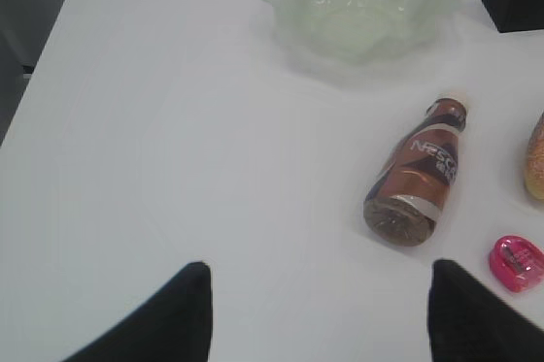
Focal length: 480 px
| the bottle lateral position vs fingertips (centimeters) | right: 6.5 |
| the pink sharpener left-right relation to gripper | right |
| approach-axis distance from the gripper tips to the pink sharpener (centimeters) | 21.4 |
